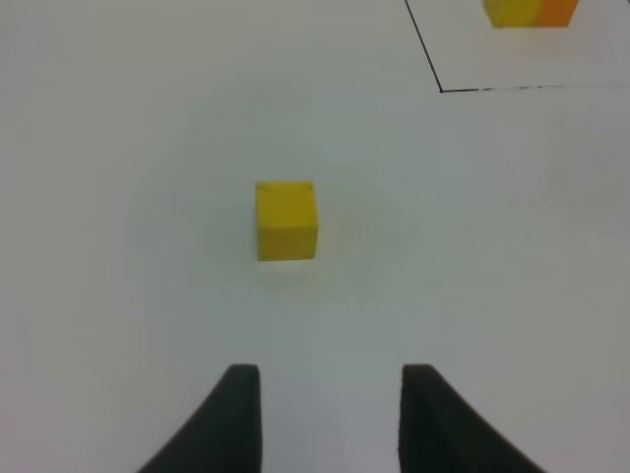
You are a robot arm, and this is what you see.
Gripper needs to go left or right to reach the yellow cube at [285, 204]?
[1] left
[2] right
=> [1] left
